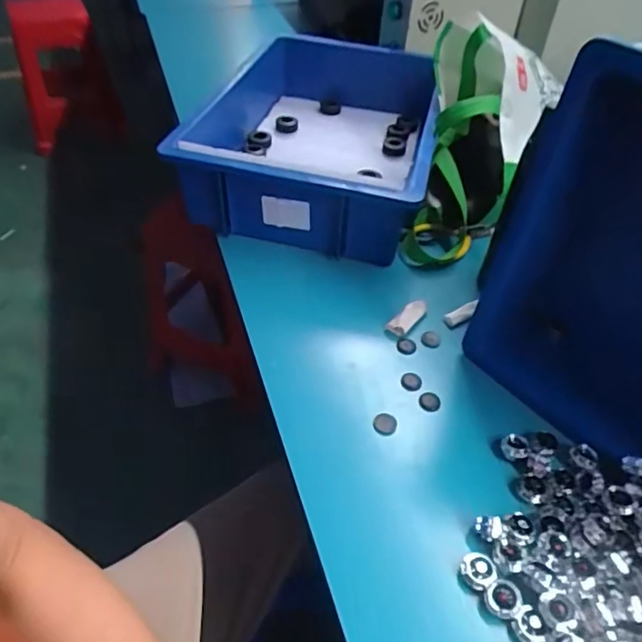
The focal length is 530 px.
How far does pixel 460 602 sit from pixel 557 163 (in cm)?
35.9

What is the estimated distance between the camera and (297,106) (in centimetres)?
90.3

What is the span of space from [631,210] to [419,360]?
23.6 cm

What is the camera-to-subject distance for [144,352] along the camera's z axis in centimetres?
150.2

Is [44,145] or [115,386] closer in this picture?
[115,386]

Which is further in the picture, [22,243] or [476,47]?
[22,243]

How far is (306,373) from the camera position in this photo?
54.0 centimetres

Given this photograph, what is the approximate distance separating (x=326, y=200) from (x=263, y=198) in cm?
7.5

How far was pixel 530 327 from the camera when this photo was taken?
1.747 ft

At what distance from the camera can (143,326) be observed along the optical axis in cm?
149.8

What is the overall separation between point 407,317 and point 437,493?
0.197 metres

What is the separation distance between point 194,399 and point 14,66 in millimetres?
1381

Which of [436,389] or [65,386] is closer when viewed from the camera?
[436,389]

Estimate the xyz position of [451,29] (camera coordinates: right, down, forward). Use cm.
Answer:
(18.0, -40.3, 73.7)

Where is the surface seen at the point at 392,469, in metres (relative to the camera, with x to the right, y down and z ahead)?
(0.064, 0.133, 0.478)

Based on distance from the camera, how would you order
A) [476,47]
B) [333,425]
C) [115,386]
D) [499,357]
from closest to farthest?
[333,425] < [499,357] < [476,47] < [115,386]

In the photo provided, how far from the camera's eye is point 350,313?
61.1cm

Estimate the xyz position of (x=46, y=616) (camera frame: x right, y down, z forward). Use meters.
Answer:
(-0.174, 0.187, 0.338)

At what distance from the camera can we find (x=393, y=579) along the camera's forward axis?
421mm

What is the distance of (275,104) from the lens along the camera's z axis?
936mm

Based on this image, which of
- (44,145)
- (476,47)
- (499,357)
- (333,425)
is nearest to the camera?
(333,425)

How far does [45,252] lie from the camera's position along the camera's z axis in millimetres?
1632

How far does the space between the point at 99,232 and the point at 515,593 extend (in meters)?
1.545
